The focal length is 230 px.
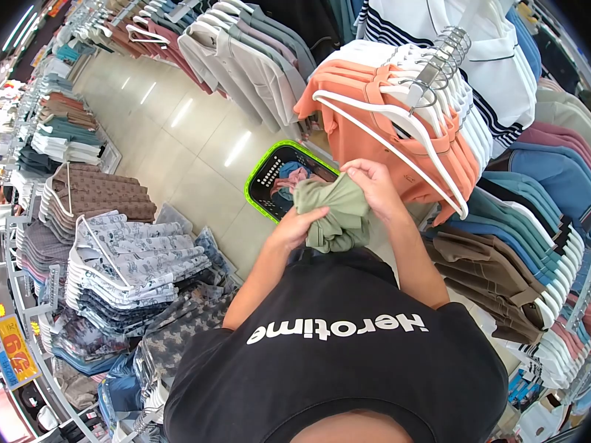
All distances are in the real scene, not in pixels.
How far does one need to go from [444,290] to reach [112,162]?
2943 mm

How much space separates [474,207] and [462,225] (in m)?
0.064

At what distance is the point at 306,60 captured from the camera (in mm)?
515

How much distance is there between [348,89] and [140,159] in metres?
2.288

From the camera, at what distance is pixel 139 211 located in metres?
1.200

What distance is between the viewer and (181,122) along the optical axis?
1732 millimetres

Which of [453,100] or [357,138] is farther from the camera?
[357,138]

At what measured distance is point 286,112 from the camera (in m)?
0.657

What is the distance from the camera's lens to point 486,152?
1.172 feet

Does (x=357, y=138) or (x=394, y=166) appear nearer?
(x=394, y=166)

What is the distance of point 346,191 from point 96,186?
1360 mm

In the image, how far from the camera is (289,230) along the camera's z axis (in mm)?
431

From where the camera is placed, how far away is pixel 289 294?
364 mm

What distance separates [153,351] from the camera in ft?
1.591

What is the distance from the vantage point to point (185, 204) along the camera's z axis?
1.693 m

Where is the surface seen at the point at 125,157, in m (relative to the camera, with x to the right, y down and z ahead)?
(-1.961, -0.789, 1.998)

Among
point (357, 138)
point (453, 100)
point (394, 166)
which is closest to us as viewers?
point (453, 100)

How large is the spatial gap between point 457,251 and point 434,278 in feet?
0.839

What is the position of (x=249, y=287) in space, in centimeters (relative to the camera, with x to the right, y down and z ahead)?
(-9.0, 12.8, 42.0)

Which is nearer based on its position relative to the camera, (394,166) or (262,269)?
(262,269)

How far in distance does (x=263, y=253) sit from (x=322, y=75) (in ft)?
1.313

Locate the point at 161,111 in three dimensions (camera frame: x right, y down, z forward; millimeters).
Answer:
(-1408, -1206, 1893)

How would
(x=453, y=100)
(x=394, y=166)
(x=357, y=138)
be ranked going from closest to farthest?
1. (x=453, y=100)
2. (x=394, y=166)
3. (x=357, y=138)
